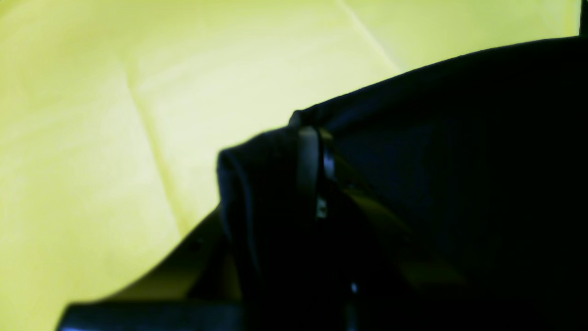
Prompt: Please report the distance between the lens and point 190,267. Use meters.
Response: 0.062 m or so.

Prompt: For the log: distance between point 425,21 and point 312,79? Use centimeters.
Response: About 13.3 cm apart.

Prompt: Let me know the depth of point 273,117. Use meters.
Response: Approximately 0.205 m.

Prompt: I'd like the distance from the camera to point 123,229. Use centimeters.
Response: The camera is 17.0 cm from point 123,229.

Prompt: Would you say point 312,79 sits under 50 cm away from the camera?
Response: Yes.

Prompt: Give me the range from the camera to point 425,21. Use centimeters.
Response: Roughly 24.5 cm.

